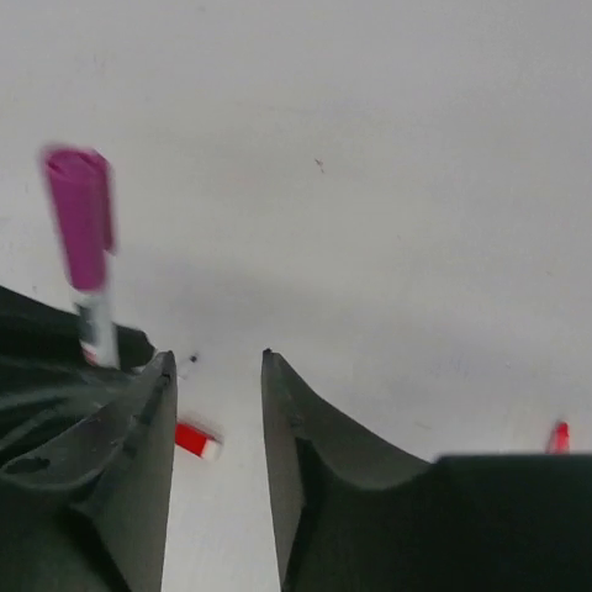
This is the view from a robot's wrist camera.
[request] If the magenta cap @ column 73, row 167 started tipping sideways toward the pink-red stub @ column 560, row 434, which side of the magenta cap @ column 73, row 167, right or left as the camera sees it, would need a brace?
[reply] Right
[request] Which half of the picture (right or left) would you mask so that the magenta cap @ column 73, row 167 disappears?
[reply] Left
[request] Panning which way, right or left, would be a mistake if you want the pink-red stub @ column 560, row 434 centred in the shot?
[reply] Left
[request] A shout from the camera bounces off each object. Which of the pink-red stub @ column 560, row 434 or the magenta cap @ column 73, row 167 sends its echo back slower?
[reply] The pink-red stub
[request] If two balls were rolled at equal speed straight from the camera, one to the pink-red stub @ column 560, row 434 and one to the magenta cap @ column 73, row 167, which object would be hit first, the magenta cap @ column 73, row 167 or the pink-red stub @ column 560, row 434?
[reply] The magenta cap
